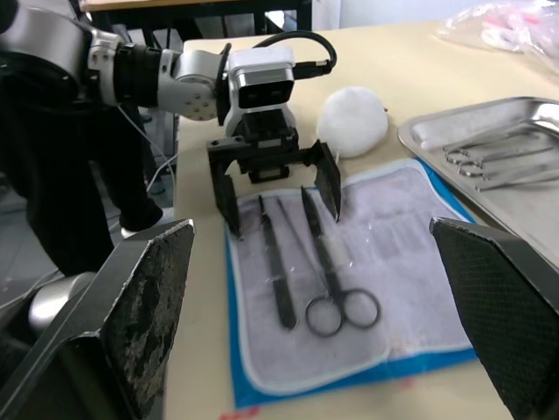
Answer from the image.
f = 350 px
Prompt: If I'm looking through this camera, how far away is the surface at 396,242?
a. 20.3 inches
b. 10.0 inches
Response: b. 10.0 inches

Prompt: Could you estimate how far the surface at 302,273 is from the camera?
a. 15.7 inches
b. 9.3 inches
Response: b. 9.3 inches

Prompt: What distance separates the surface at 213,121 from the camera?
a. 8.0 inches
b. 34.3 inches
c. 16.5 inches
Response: c. 16.5 inches

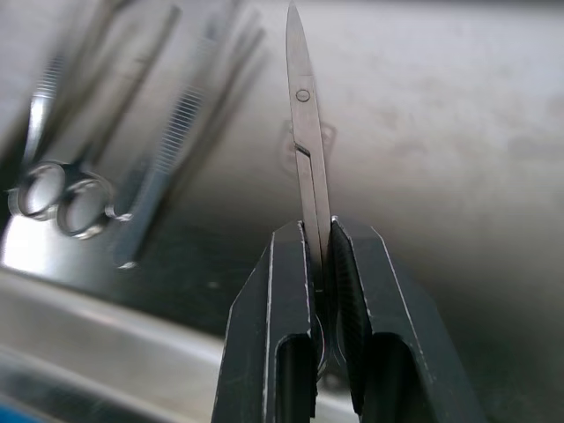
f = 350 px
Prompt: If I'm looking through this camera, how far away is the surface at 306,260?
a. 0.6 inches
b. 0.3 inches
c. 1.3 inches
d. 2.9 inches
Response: d. 2.9 inches

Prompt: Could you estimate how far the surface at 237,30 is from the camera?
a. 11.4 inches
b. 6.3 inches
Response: b. 6.3 inches

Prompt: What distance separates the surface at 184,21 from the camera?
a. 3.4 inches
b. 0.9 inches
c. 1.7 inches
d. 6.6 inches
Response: d. 6.6 inches

